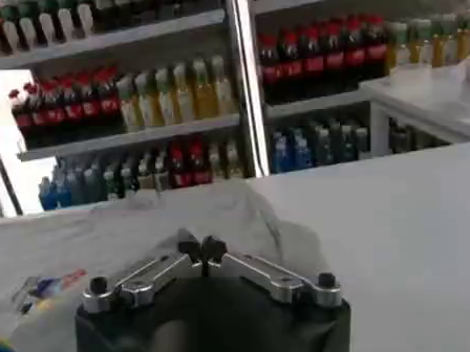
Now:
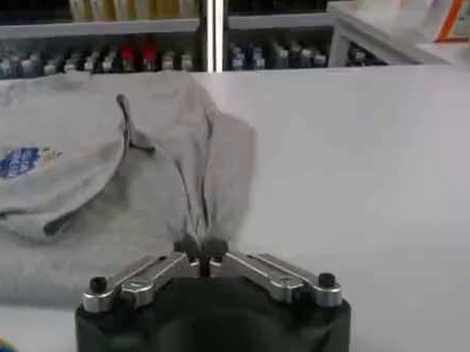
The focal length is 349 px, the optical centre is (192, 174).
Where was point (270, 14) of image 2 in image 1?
[304, 100]
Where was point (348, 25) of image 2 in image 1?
[385, 104]
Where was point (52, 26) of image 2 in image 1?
[110, 139]
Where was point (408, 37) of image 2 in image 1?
[450, 111]
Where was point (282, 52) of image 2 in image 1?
[323, 132]
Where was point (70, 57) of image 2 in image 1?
[126, 161]
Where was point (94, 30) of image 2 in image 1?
[147, 137]
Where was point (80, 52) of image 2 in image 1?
[134, 156]
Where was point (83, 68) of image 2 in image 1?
[138, 172]
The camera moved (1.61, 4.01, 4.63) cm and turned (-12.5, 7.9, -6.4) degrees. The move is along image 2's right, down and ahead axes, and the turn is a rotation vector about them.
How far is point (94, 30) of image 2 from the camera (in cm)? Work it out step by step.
In image 1: (147, 137)
Lens distortion: small
Without the rotation = (147, 137) rotated by (12.5, -7.9, 6.4) degrees = (102, 47)
Shift in y = 47 - 30 = 17 px
Pixels from centre = 47 - 174 = -127 px
Depth = (focal length * move down - pixels from centre * move ahead) / shift = (349 * 4.01 - (-127) * 4.63) / 17 = (1399.49 - (-588.01)) / 17 = 1987.5 / 17 = 116.9 cm
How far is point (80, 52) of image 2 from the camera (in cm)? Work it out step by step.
In image 1: (134, 156)
Lens distortion: small
Without the rotation = (134, 156) rotated by (12.5, -7.9, 6.4) degrees = (87, 66)
Shift in y = 66 - 52 = 14 px
Pixels from centre = 66 - 174 = -108 px
Depth = (focal length * move down - pixels from centre * move ahead) / shift = (349 * 4.01 - (-108) * 4.63) / 14 = (1399.49 - (-500.04)) / 14 = 1899.53 / 14 = 135.7 cm
